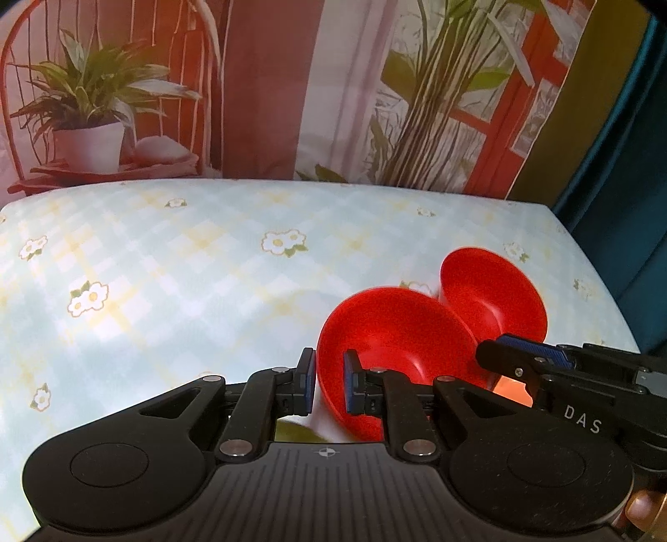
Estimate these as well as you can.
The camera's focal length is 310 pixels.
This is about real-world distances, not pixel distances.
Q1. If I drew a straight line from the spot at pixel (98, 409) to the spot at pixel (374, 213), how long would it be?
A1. My estimate is 33.2 cm.

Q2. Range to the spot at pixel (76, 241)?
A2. 24.6 cm.

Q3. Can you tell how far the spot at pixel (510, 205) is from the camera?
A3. The spot at pixel (510, 205) sits about 44.7 cm away.

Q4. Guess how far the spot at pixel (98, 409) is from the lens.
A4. It's 15.9 cm away.

